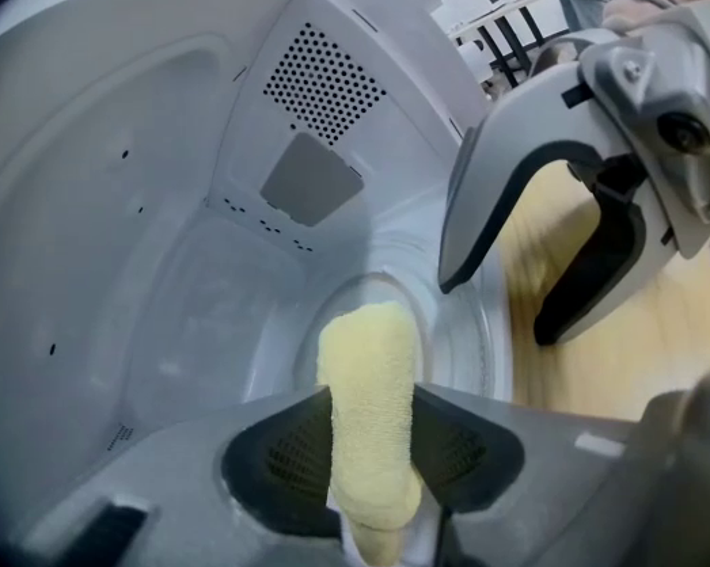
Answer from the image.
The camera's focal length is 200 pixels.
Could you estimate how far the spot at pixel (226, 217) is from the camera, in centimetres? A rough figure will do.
Around 24 cm
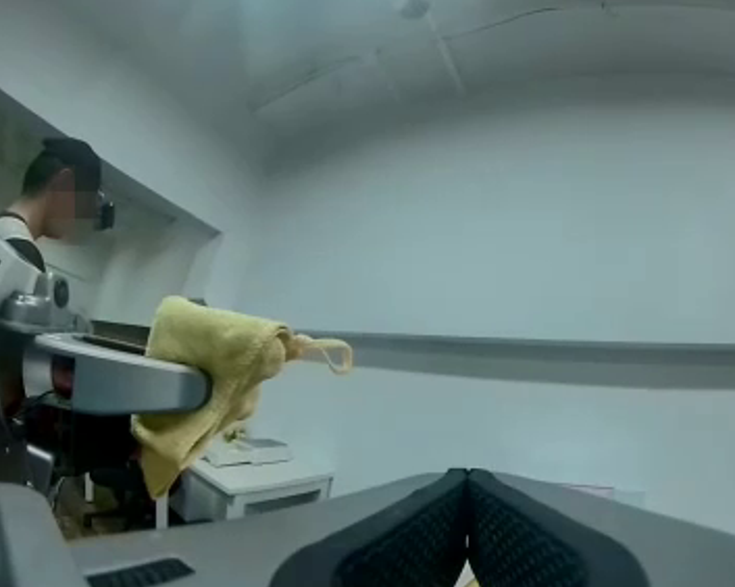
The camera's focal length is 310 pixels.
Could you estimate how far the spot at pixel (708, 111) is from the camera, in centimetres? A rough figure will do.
Around 88 cm
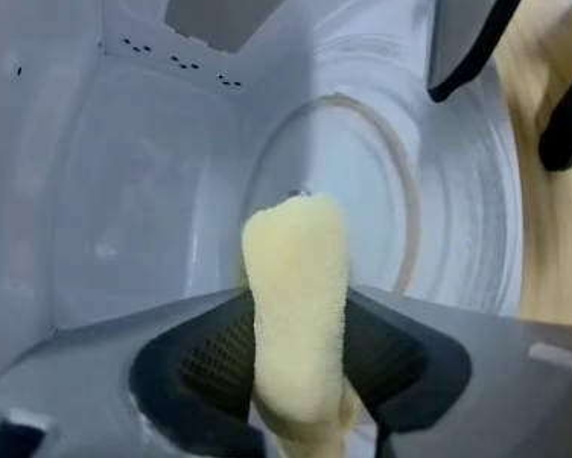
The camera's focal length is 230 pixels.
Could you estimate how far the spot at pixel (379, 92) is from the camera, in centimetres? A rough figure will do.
Around 11 cm
